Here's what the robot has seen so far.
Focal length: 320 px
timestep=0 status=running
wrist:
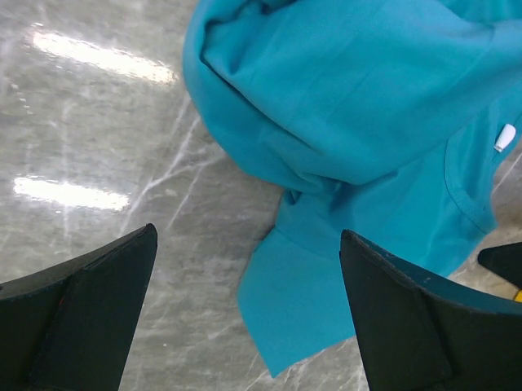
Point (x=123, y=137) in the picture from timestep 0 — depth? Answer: The distance between the lens and point (x=123, y=137) in the picture from timestep 0 is 22.9 centimetres.
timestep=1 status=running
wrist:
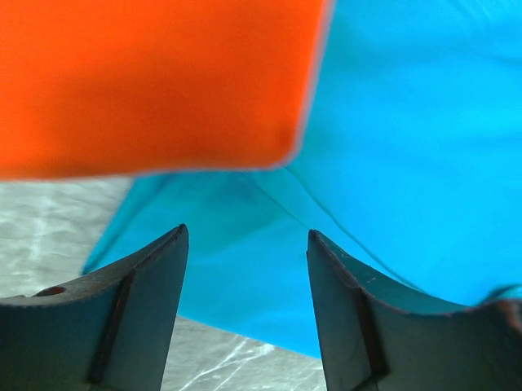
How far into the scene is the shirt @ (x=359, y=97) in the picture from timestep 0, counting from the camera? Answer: Looking through the camera, the shirt @ (x=359, y=97) in the picture from timestep 0 is about 20.2 centimetres away.
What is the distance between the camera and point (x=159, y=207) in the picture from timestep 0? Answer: Point (x=159, y=207) in the picture from timestep 0 lies at roughly 24.7 centimetres from the camera.
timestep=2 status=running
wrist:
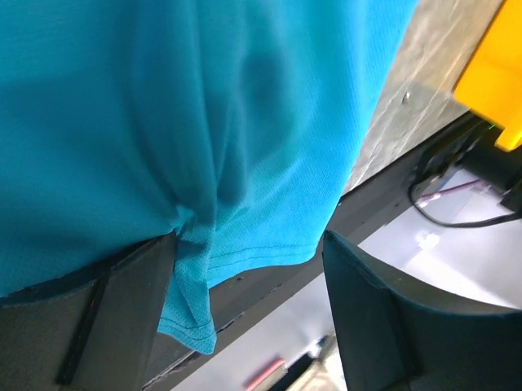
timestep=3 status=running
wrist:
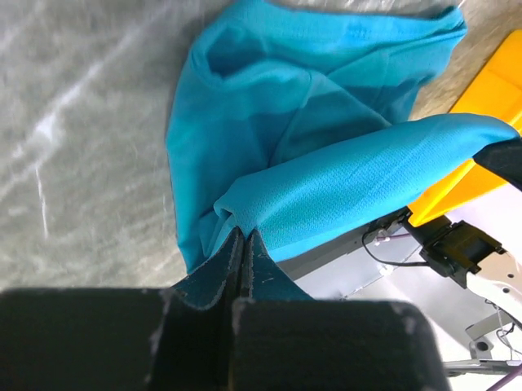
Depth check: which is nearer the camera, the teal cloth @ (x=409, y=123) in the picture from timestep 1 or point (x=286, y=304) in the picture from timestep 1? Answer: Of the two, the teal cloth @ (x=409, y=123) in the picture from timestep 1 and point (x=286, y=304) in the picture from timestep 1, the one nearest the camera is the teal cloth @ (x=409, y=123) in the picture from timestep 1.
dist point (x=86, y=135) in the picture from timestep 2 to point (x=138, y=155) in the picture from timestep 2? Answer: The distance separating point (x=86, y=135) in the picture from timestep 2 and point (x=138, y=155) in the picture from timestep 2 is roughly 1.8 centimetres.
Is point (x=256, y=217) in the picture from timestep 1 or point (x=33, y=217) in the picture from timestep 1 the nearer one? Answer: Between point (x=256, y=217) in the picture from timestep 1 and point (x=33, y=217) in the picture from timestep 1, the one that comes first in depth is point (x=33, y=217) in the picture from timestep 1.
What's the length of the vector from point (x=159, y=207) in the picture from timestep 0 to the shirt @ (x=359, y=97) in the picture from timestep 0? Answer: Taking depth into account, point (x=159, y=207) in the picture from timestep 0 and the shirt @ (x=359, y=97) in the picture from timestep 0 are 16.5 centimetres apart.
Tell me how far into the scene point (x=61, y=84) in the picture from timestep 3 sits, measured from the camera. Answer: The camera is separated from point (x=61, y=84) in the picture from timestep 3 by 13.8 centimetres.
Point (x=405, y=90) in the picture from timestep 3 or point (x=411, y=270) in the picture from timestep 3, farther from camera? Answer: Comparing point (x=411, y=270) in the picture from timestep 3 and point (x=405, y=90) in the picture from timestep 3, the more distant object is point (x=411, y=270) in the picture from timestep 3.
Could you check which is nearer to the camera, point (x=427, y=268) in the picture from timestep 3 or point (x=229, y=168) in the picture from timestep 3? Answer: Weighing point (x=427, y=268) in the picture from timestep 3 against point (x=229, y=168) in the picture from timestep 3 for camera distance, the nearer is point (x=229, y=168) in the picture from timestep 3.
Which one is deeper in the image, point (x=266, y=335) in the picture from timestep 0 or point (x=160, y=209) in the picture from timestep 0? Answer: Of the two, point (x=160, y=209) in the picture from timestep 0 and point (x=266, y=335) in the picture from timestep 0, the farther is point (x=266, y=335) in the picture from timestep 0.
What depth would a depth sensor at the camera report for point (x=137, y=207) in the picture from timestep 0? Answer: Point (x=137, y=207) in the picture from timestep 0 lies at roughly 24.3 centimetres from the camera.
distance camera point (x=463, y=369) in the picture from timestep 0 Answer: The distance between the camera and point (x=463, y=369) in the picture from timestep 0 comes out to 6.2 centimetres.
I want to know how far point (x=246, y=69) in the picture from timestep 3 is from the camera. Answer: The depth of point (x=246, y=69) in the picture from timestep 3 is 17.3 centimetres.
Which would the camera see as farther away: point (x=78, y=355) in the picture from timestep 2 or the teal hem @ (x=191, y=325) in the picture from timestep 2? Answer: Of point (x=78, y=355) in the picture from timestep 2 and the teal hem @ (x=191, y=325) in the picture from timestep 2, the more remote from the camera is the teal hem @ (x=191, y=325) in the picture from timestep 2.
